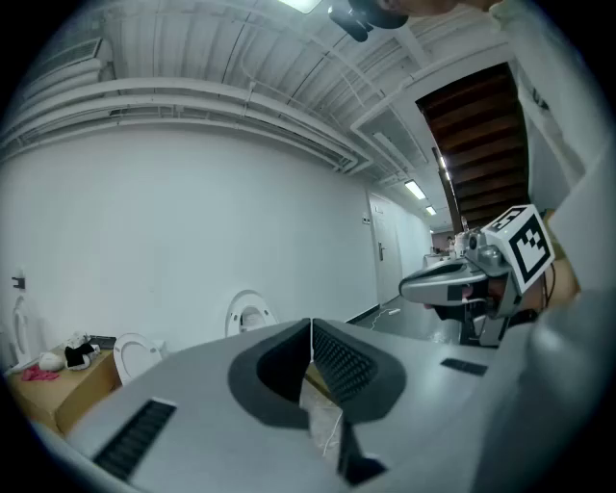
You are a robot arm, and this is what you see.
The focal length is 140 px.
How far is point (420, 132) from where the picture was taken? Use centimeters. Approximately 132 cm
Is point (363, 151) or point (380, 188) the nearer one? Point (363, 151)
What's the depth of point (423, 286) in this frame? Use centimeters. Approximately 13 cm
